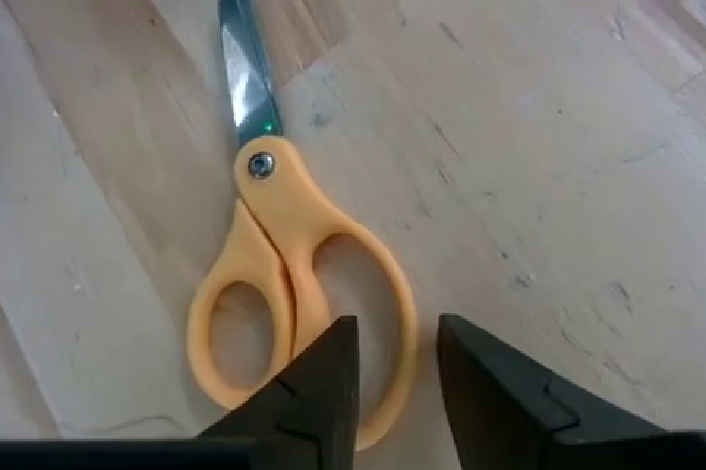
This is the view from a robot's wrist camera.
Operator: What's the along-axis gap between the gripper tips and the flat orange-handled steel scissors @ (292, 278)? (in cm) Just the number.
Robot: 1.5
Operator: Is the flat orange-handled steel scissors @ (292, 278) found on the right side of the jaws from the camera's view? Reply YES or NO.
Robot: NO
